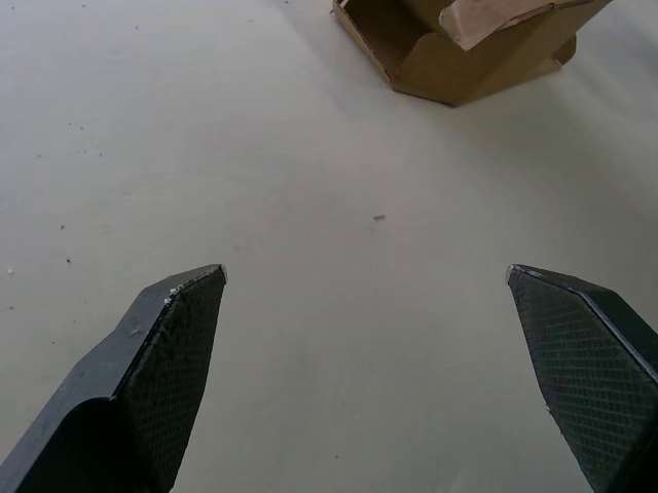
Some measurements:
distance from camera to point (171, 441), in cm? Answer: Approximately 7 centimeters.
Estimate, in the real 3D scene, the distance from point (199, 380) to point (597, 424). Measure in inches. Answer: Approximately 3 inches.
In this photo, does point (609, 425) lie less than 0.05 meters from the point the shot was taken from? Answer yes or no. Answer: No.
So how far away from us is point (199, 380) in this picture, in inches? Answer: Approximately 3 inches.
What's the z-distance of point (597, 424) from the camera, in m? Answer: Approximately 0.07 meters.
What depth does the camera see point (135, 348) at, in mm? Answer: Approximately 62 millimeters.
